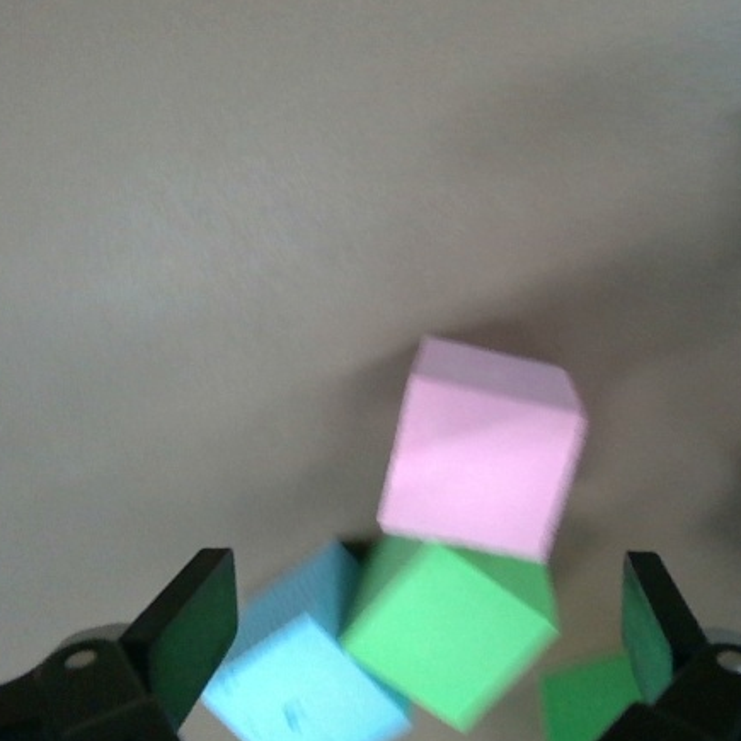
[request] Is pulling the light blue block at (295, 680) to the left in the photo a way to move it away from the green block at (452, 631)?
[reply] Yes
[request] When the green block at (452, 631) and the light blue block at (295, 680) are slid together sideways, which edge of the light blue block at (295, 680) makes contact, right or left?
[reply] Right
